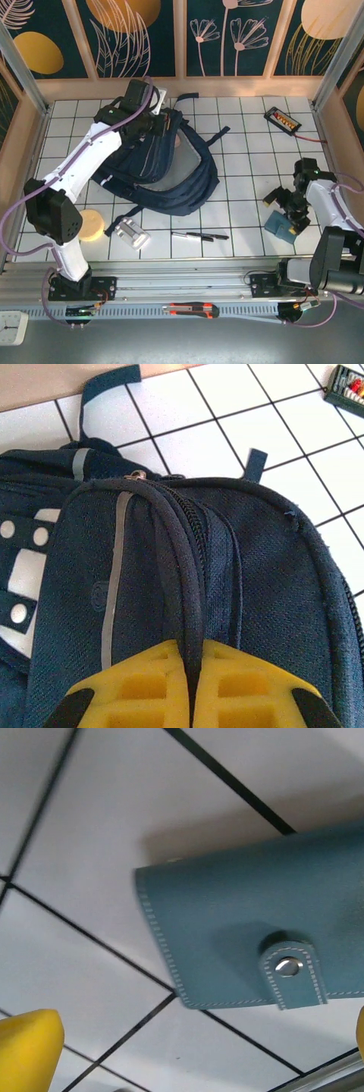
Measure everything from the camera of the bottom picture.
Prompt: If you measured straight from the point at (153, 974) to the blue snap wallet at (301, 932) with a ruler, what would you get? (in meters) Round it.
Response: 0.08 meters

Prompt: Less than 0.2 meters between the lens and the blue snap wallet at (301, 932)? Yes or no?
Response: Yes

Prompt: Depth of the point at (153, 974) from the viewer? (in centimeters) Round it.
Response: 16 centimeters

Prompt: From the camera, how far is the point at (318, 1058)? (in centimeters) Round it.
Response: 17 centimeters

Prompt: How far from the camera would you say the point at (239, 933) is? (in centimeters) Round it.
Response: 12 centimeters

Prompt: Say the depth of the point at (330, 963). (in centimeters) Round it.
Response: 12 centimeters

